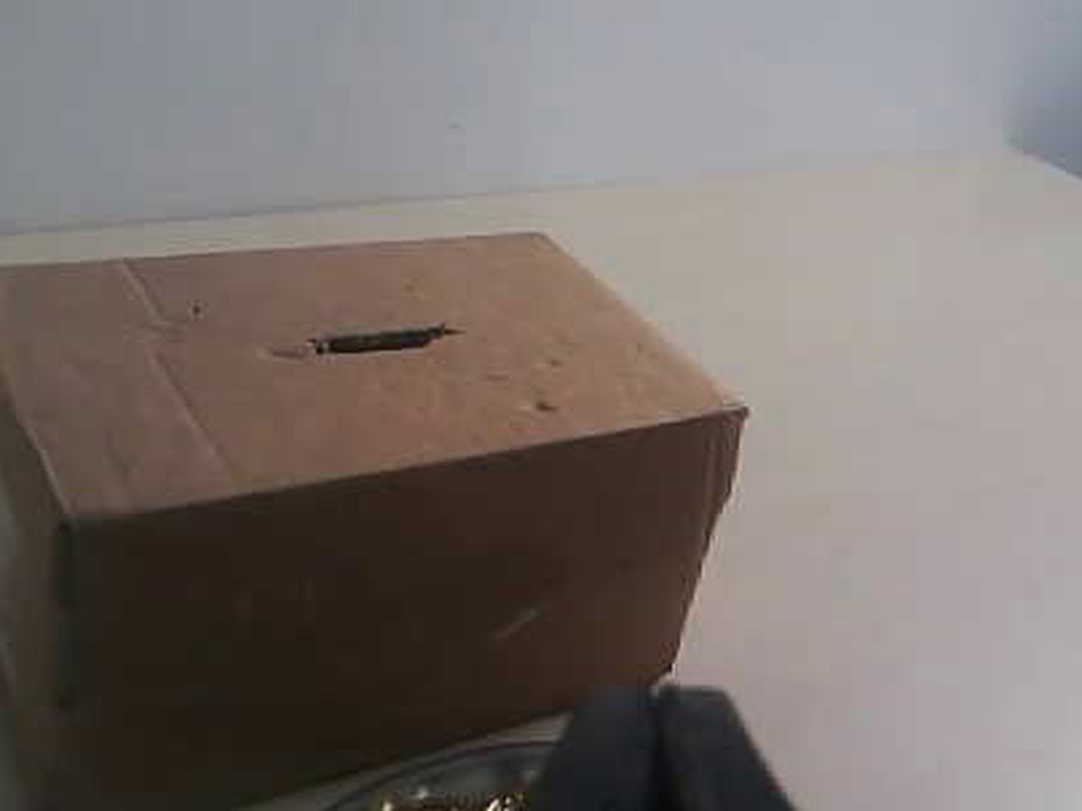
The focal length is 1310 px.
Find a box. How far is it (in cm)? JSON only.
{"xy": [322, 512], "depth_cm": 32.4}
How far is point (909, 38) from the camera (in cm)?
92.3
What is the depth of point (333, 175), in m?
0.724
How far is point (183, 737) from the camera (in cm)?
33.6
